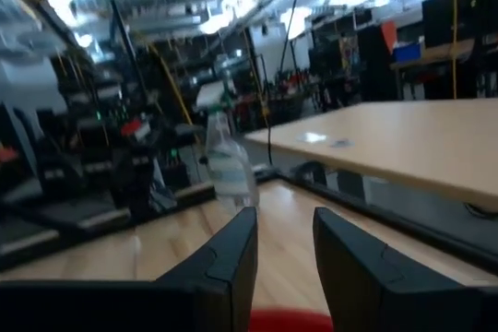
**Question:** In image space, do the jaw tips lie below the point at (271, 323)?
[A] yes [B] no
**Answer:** [B]

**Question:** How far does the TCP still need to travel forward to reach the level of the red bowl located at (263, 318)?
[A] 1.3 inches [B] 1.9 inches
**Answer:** [B]

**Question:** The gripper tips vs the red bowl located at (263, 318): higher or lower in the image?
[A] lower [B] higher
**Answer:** [B]

